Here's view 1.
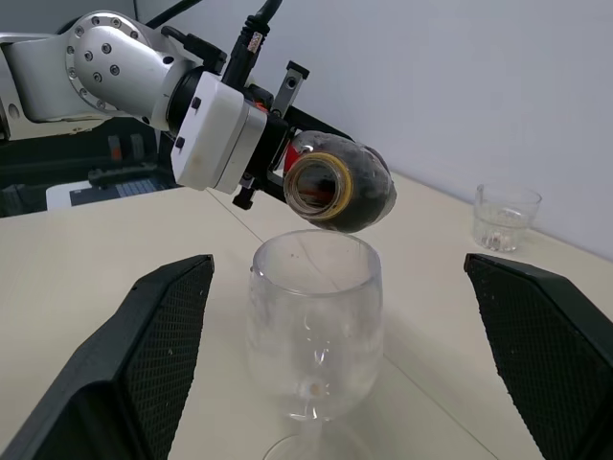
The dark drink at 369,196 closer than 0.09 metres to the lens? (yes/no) no
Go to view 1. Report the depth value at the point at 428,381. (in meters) 0.335 metres
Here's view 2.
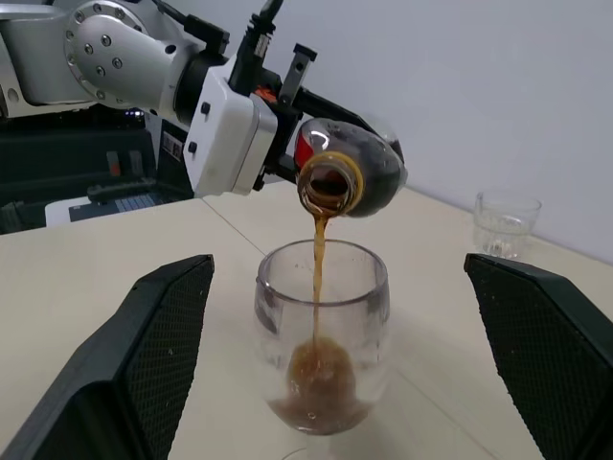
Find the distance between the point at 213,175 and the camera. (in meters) 0.184 metres
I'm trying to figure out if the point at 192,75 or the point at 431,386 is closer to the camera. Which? the point at 192,75
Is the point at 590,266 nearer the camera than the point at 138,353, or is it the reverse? the point at 138,353
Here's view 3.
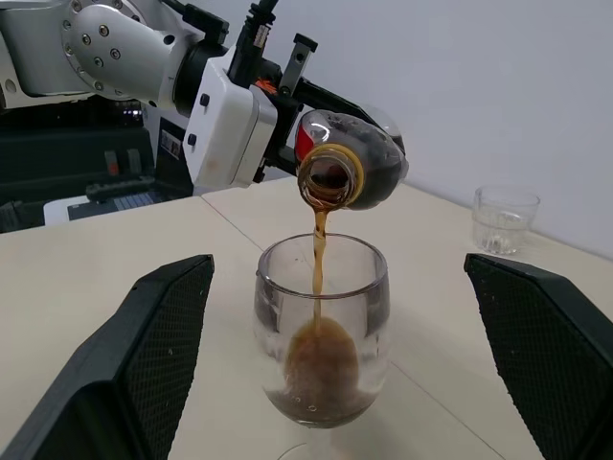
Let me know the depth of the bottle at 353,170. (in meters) 0.155 metres
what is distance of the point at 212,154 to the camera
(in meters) 0.175 metres
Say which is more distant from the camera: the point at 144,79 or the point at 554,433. the point at 144,79
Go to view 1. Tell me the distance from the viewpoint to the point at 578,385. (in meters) 0.062 metres
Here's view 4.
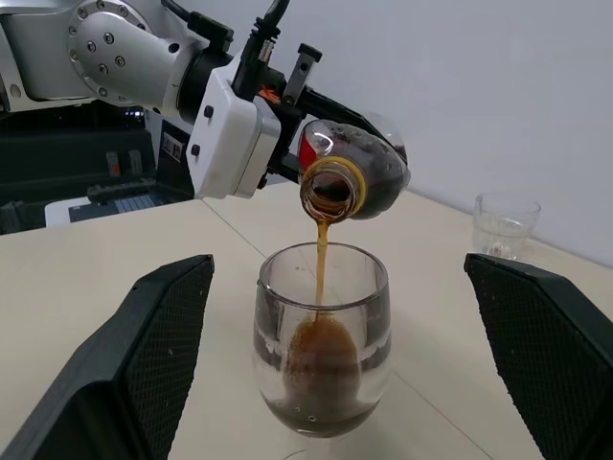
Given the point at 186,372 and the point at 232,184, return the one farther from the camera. the point at 232,184
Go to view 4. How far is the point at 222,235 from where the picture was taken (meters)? 0.606 metres
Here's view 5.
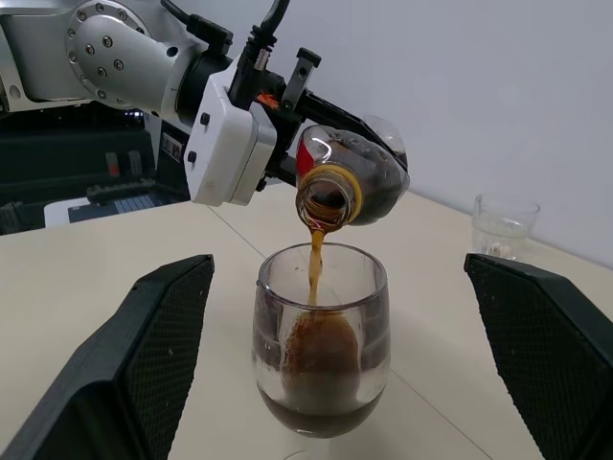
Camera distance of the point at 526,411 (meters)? 0.077 metres
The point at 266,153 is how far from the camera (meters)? 0.176 metres
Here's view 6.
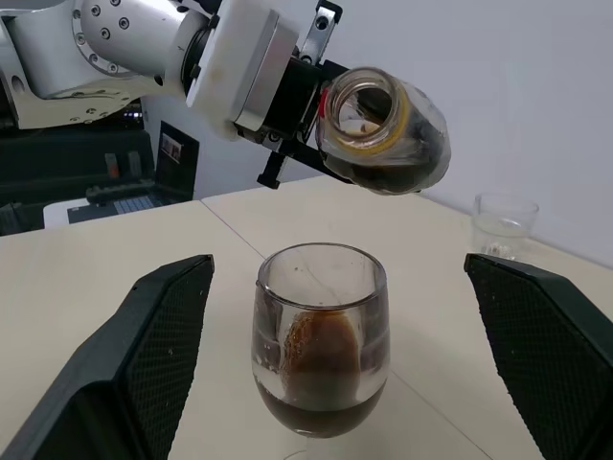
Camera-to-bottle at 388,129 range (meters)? 0.144 metres
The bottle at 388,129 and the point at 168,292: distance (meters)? 0.103 metres
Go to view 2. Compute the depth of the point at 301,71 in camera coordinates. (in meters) 0.203 metres
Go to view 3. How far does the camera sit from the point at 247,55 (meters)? 0.171 metres
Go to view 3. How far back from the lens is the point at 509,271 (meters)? 0.083 metres
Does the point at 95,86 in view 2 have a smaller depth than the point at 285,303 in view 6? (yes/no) no
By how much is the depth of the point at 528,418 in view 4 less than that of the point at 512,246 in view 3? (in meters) 0.469 metres
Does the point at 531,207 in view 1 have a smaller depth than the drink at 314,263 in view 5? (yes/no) no
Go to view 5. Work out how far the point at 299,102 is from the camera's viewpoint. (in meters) 0.207 metres
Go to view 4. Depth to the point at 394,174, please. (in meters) 0.177 metres
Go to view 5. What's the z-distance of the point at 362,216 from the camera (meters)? 0.172 metres
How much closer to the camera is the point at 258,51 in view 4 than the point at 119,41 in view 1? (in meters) 0.052 metres
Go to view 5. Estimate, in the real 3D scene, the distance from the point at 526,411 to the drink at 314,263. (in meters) 0.138 metres
